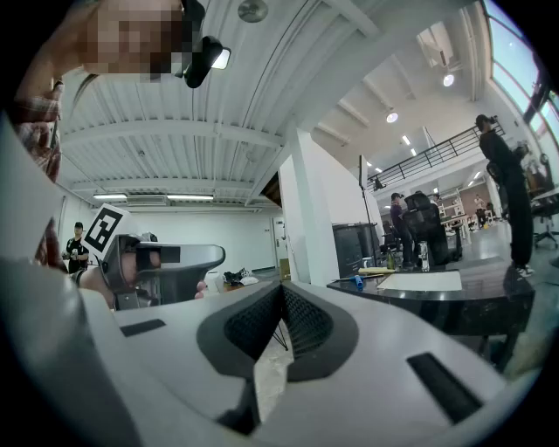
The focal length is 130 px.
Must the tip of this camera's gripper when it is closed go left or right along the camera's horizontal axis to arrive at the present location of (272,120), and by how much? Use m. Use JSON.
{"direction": "left", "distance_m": 0.120}

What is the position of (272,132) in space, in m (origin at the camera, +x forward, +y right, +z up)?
(1.954, -0.152, 1.441)

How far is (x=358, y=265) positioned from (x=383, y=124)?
22.988 ft

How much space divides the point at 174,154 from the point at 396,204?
14.746ft

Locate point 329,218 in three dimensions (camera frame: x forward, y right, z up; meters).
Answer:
(1.447, 0.550, 0.007)

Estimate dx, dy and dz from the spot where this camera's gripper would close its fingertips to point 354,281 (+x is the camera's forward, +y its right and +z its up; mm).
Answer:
(634, 475, -348)

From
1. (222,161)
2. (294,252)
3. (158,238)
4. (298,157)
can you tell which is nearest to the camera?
(298,157)

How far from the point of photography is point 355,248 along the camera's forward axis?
1723mm

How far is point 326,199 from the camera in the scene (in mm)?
1492

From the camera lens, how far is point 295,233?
2.26m

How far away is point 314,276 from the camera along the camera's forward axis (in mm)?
1365

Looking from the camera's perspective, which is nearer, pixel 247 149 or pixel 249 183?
pixel 247 149

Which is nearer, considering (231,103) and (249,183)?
(231,103)

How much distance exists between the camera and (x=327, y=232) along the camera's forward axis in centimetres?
138.6

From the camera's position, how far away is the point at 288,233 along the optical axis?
221.8 centimetres

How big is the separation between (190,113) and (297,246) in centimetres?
263.4

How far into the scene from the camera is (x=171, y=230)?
3609 millimetres

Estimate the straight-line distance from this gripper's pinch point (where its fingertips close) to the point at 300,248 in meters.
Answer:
2.17

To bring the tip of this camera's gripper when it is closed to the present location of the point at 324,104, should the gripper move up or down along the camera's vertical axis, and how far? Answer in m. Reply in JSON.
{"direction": "up", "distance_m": 1.430}

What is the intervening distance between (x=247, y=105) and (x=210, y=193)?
2.73 m

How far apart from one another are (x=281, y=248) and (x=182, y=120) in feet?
14.67

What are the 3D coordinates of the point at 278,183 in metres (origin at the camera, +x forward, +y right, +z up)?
(3.290, -0.078, 0.905)

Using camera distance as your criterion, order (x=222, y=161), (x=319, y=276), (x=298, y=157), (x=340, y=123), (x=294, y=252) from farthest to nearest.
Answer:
(x=340, y=123)
(x=222, y=161)
(x=294, y=252)
(x=298, y=157)
(x=319, y=276)

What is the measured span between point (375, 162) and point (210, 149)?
7375 mm

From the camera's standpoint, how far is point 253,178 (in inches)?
131.25

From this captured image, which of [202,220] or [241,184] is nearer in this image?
[241,184]

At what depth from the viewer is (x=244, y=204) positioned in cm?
472.3
